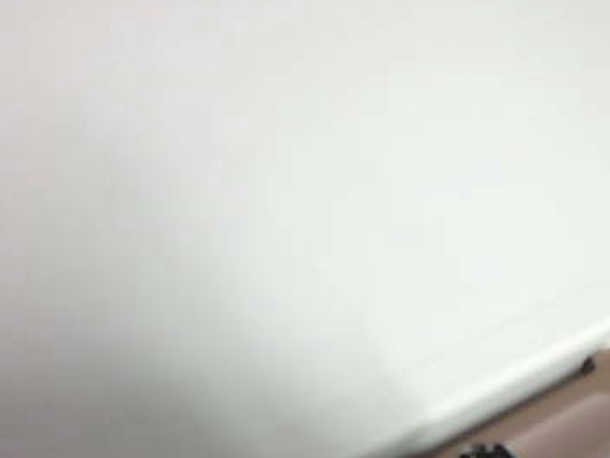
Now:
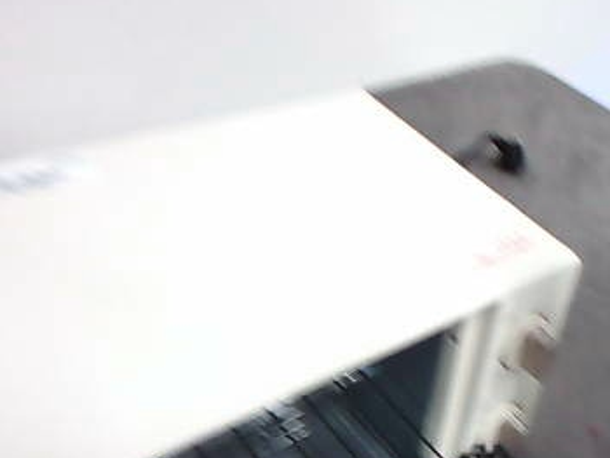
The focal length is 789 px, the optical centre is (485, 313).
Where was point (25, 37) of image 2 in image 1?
out of view
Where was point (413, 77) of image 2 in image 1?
out of view
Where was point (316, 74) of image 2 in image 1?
out of view
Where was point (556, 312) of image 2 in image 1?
out of view
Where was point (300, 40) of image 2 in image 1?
out of view
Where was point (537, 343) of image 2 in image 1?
out of view
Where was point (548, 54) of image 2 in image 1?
out of view
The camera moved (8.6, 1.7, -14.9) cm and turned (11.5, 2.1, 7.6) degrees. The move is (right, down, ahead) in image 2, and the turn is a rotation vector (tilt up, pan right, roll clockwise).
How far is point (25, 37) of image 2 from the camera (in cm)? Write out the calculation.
Same point in image 1: out of view, so can't triangulate
Estimated depth ~ 64.8 cm
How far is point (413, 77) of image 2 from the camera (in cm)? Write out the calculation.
Same point in image 1: out of view, so can't triangulate
Estimated depth ~ 100.5 cm
